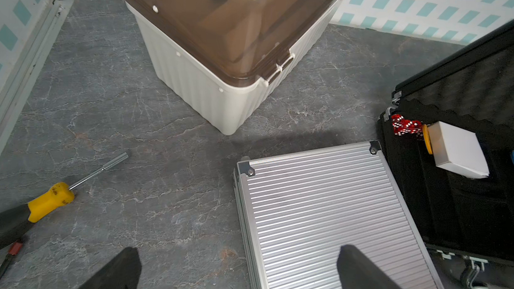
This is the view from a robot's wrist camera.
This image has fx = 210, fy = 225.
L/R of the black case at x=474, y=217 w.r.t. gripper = right
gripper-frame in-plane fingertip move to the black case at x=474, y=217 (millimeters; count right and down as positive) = (355, 152)
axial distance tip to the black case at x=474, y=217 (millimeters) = 170
